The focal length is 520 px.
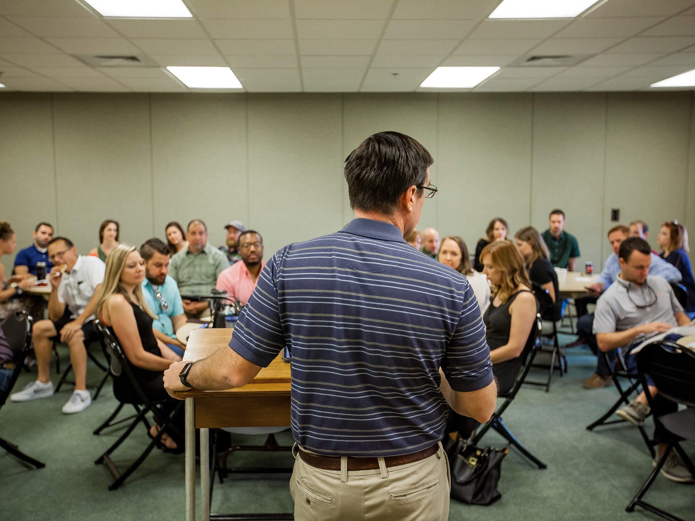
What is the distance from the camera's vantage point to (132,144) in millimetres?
7410

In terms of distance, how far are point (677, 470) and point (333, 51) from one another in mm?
4327

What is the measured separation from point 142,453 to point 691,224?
8110mm

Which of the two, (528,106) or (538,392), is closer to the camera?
(538,392)

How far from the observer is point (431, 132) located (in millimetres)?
7621

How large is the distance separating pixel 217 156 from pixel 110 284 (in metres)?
4.79

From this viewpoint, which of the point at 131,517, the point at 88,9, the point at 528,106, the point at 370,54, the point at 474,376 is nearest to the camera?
the point at 474,376

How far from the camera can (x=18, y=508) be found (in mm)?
2663

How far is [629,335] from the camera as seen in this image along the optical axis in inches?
134

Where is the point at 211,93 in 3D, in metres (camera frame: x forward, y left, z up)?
(7.29, 1.90, 2.34)

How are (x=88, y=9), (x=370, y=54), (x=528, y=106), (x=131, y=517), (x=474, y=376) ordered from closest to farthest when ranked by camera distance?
(x=474, y=376)
(x=131, y=517)
(x=88, y=9)
(x=370, y=54)
(x=528, y=106)

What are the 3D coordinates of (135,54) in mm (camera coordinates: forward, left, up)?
(5109, 2084, 2026)

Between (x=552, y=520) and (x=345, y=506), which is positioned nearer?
(x=345, y=506)

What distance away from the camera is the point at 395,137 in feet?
3.81

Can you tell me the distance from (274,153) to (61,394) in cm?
436

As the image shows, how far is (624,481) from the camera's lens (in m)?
2.98

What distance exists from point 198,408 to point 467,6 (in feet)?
11.2

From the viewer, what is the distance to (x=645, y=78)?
6495mm

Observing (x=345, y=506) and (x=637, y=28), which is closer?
(x=345, y=506)

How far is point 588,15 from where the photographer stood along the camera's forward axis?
13.5 ft

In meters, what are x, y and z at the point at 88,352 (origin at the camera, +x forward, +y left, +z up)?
(4.11, 2.05, -0.73)

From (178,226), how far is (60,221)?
2.35 meters

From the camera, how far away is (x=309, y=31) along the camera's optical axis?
14.6ft
